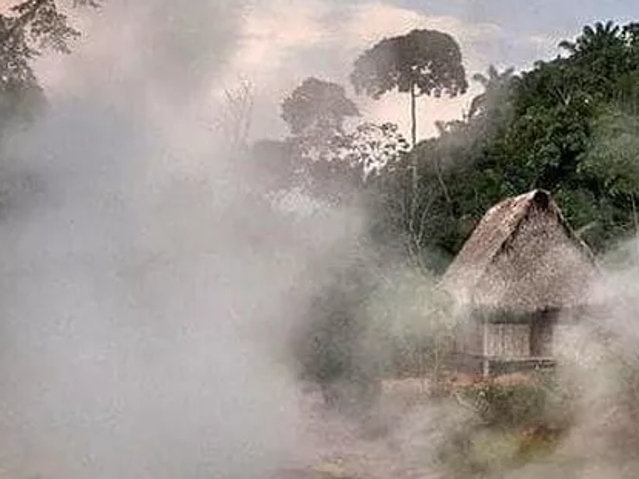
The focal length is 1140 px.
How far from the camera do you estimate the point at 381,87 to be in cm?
3678

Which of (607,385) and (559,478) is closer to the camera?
(559,478)

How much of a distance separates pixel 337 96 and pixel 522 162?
857 centimetres

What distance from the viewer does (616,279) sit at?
67.8 feet

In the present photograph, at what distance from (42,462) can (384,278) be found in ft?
27.1

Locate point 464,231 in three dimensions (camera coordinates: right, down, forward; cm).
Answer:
(347, -18, 2713)

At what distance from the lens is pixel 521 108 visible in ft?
119

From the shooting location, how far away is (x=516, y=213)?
67.4 ft

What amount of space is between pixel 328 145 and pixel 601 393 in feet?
61.6

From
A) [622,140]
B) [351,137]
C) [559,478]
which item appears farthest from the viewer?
[351,137]

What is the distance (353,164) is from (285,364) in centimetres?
1570

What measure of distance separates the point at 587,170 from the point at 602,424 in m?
11.9

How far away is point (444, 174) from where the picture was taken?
32.4m

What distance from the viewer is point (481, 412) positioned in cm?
1569

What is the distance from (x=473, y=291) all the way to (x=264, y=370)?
445 cm

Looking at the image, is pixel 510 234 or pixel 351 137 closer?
pixel 510 234

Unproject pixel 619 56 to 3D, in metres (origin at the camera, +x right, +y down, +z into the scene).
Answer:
(9.33, -5.69, 35.20)

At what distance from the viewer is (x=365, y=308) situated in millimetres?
19348

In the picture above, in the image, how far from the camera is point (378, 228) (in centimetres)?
2719

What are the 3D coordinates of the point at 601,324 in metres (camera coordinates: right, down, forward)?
(4.95, 1.49, 19.77)

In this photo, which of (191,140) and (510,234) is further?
(510,234)

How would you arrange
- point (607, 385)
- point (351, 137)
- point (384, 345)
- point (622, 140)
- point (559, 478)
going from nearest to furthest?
point (559, 478), point (607, 385), point (384, 345), point (622, 140), point (351, 137)

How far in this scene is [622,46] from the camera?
37.5m
